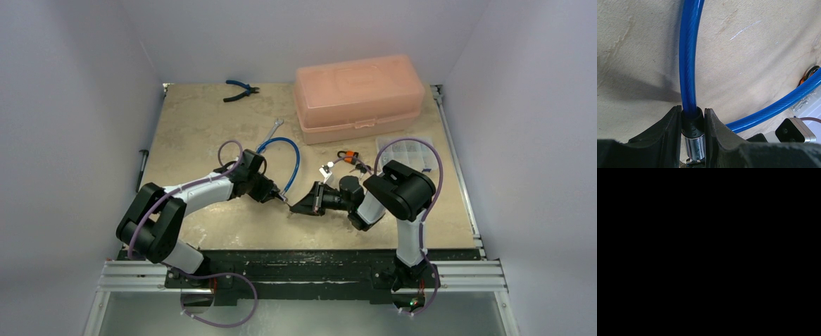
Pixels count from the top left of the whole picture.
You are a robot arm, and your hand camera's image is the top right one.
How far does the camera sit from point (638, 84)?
0.119 metres
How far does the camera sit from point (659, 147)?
0.062 metres
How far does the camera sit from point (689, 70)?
0.110 metres
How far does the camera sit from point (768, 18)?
0.152 metres
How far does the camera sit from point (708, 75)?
0.159 metres
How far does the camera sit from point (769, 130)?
0.499 metres
